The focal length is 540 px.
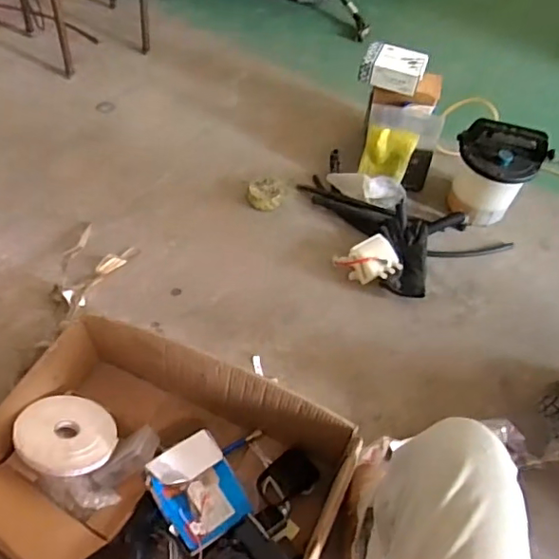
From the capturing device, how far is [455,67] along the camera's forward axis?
175.3cm

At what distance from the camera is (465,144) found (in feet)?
4.259

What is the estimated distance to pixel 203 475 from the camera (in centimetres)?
89.4

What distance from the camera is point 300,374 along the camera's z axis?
1.134 m

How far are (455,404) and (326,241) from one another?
480 millimetres

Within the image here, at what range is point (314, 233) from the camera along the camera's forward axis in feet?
4.409

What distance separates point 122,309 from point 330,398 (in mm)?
500

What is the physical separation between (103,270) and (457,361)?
806mm

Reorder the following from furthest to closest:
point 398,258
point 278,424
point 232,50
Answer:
point 232,50 > point 398,258 > point 278,424

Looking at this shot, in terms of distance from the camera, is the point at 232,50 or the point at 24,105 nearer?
the point at 24,105

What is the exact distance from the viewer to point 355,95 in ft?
5.419

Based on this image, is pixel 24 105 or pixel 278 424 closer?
pixel 278 424

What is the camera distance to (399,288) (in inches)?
48.71

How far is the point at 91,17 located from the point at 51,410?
1516 millimetres

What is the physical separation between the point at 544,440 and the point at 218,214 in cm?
87.9

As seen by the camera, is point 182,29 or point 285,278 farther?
point 182,29

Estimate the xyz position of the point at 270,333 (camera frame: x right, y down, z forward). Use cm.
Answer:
(-1.9, 12.0, 120.1)

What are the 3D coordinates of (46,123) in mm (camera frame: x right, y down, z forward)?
(-669, -447, 1565)

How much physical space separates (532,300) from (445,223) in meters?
0.275

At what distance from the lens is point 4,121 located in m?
1.565

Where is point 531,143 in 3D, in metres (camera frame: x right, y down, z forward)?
(0.591, -0.318, 1.293)

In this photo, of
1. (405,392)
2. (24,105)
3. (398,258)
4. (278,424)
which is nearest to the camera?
(278,424)

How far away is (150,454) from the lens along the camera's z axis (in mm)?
915
